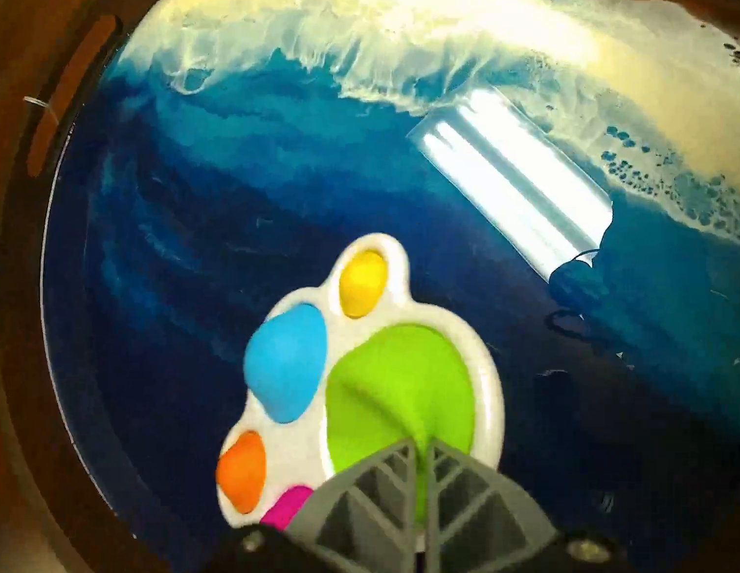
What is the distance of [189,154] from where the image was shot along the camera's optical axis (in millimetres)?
256

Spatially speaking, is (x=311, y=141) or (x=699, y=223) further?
(x=311, y=141)

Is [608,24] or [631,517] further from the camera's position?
[608,24]

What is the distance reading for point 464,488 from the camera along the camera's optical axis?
0.339 ft

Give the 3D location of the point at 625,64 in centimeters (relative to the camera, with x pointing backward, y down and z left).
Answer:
(-18.6, -9.5, -10.6)

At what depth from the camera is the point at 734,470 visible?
143 mm

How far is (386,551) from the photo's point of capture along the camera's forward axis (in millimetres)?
83

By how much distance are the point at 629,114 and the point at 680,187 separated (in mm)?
37

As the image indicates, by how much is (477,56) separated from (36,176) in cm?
26.7

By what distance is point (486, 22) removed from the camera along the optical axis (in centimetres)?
21.2

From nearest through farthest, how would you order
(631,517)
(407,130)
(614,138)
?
(631,517)
(614,138)
(407,130)

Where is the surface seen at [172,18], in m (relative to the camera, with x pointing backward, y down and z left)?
(-0.284, -0.164, 0.122)

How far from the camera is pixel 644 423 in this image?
6.19 inches

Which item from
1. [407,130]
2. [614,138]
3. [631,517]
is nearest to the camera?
[631,517]

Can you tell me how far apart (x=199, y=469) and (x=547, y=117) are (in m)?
0.220

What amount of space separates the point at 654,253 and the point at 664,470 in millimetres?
81

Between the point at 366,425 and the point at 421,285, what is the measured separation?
6.2 centimetres

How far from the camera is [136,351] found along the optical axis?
0.802ft

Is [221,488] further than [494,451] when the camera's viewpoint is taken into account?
Yes

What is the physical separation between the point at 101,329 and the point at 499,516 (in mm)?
242

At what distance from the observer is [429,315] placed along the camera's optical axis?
184 millimetres

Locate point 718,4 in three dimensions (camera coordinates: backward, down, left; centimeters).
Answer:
(-17.6, -12.7, -15.0)

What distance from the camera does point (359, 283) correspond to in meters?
0.199
